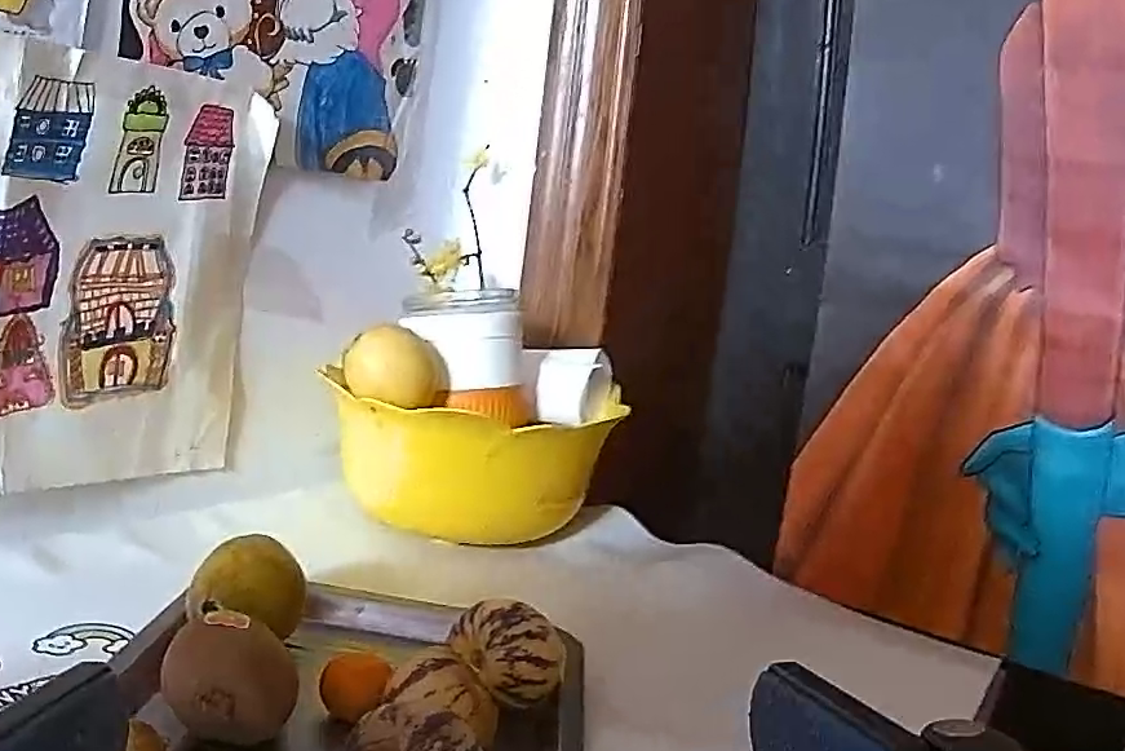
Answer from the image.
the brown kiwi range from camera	35 cm
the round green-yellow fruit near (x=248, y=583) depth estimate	44 cm
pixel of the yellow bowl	(x=461, y=473)
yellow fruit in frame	Yes
